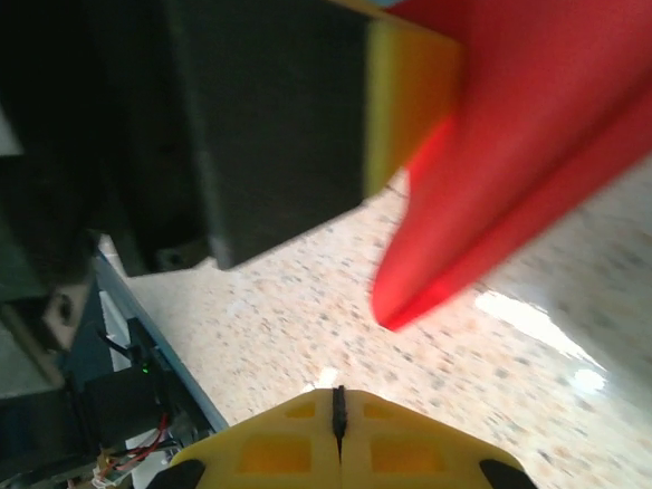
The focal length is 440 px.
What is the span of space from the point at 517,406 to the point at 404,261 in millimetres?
48

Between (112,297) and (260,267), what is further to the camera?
(112,297)

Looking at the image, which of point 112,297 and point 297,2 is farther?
point 112,297

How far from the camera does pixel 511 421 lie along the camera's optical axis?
0.372 ft

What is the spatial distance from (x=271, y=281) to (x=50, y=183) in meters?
0.15

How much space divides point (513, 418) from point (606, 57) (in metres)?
0.09

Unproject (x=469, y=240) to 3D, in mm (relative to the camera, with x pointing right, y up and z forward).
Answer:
(35, 1, 105)

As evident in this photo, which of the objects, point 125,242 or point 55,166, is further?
point 125,242

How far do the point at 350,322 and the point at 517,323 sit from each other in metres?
0.07

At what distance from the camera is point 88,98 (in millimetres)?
74

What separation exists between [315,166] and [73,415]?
374mm

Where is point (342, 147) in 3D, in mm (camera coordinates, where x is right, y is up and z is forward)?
(3, 18, 84)

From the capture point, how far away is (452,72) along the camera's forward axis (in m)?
0.10

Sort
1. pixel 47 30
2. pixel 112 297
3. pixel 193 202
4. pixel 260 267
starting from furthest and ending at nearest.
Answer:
pixel 112 297 > pixel 260 267 > pixel 193 202 > pixel 47 30

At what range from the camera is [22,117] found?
0.06 metres

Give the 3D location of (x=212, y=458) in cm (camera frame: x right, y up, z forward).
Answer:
(-1.6, -3.1, 6.2)

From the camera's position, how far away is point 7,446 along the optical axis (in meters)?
0.31

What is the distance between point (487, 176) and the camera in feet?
0.32

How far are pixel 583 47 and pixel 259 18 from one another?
58 millimetres

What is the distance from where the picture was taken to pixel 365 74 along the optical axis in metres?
0.08

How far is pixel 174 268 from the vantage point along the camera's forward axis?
9.9 centimetres

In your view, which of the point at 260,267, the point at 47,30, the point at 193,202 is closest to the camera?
the point at 47,30

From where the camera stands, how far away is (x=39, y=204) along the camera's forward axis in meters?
0.06
